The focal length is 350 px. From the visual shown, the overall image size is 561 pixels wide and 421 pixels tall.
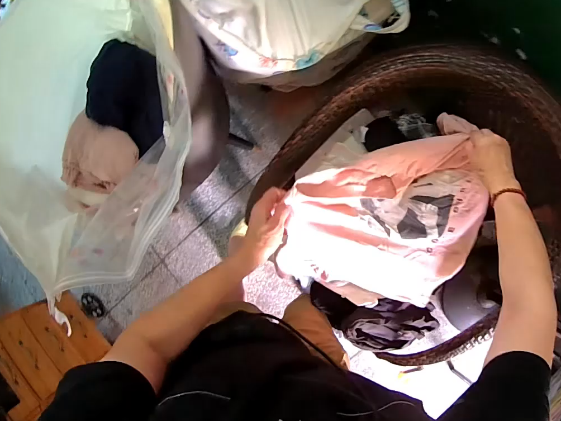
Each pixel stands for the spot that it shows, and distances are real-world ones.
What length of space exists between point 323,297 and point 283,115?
28.07 inches

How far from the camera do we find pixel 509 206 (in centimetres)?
39.7

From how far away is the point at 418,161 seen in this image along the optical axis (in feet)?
1.86

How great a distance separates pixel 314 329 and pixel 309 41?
0.54 metres

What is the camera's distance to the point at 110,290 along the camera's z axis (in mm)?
1468

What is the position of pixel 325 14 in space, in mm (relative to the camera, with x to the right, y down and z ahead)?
(59, -320, 498)

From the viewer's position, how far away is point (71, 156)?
0.67 metres

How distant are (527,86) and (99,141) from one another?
0.86 m

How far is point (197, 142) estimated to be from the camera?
0.71 metres

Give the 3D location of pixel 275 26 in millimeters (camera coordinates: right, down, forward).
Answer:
(-23, -293, 505)

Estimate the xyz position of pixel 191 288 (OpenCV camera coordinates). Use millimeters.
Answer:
(-120, 101, 434)

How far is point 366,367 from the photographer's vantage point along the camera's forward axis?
4.391 ft

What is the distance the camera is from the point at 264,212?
1.632ft

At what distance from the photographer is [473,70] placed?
51.8cm

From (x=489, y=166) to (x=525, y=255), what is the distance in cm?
16.8

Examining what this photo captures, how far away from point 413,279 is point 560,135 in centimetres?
43.0

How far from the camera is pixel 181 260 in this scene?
139.0cm

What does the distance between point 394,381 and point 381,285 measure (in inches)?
31.18
